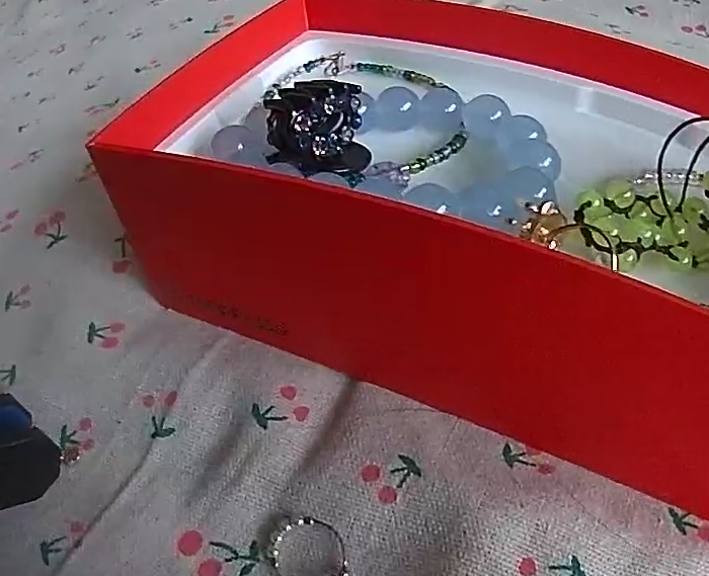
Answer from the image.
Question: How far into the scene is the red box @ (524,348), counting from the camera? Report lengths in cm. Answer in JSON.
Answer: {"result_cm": 10.9}

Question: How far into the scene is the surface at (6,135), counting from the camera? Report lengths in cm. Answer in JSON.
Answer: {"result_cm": 26.2}

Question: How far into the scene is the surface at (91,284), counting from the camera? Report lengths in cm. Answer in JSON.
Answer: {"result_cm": 17.5}

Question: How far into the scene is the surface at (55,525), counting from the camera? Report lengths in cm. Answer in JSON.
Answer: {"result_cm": 12.7}

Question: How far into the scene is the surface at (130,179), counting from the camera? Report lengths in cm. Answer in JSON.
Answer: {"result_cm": 13.4}

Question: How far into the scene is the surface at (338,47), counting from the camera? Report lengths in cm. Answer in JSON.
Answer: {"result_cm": 18.0}

